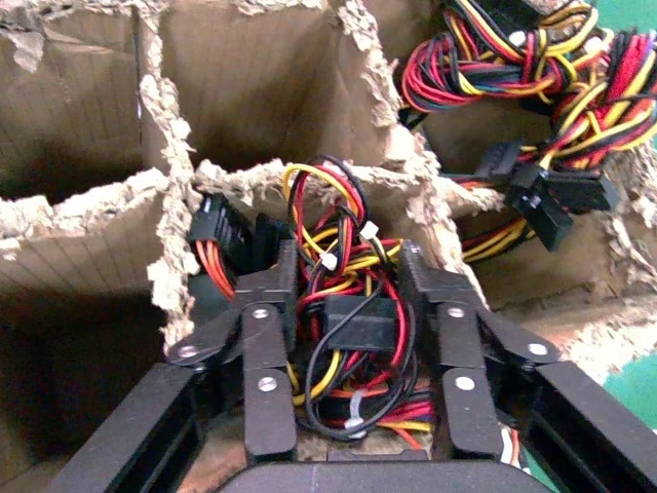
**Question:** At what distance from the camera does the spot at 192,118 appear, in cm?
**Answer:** 23.9cm

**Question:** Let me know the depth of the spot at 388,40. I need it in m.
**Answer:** 0.229m

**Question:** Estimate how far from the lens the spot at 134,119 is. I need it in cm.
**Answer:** 22.3cm

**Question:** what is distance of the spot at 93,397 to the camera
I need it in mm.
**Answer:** 300mm

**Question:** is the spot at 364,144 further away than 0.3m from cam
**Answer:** no

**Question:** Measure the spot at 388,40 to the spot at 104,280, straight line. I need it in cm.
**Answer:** 18.2cm

